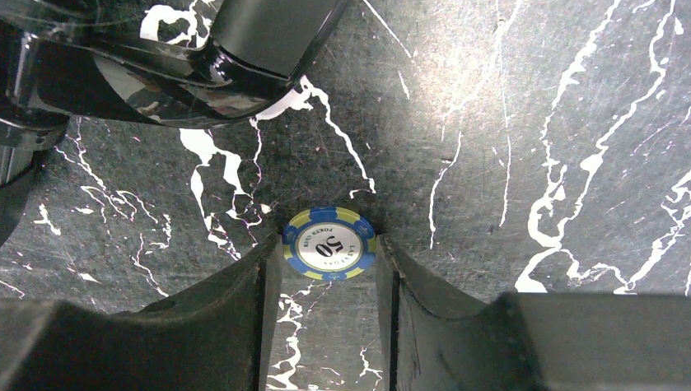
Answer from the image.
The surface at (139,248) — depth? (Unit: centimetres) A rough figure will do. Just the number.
15
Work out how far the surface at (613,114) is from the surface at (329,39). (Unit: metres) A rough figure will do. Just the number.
0.10
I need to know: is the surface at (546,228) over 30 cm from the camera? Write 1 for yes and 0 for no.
0
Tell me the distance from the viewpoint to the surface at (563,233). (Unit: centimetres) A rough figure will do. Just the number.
15
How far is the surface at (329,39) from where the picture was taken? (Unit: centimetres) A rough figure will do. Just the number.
11
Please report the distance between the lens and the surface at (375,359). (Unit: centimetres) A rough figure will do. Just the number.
20
